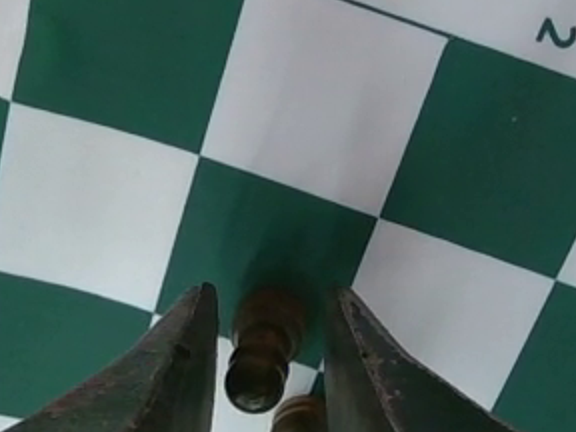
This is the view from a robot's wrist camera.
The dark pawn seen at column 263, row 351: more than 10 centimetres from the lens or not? yep
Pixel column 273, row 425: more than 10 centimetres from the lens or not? yep
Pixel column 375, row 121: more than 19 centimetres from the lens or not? nope
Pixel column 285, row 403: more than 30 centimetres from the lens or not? nope
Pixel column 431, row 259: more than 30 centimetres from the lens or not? nope
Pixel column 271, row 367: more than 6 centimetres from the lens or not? yep
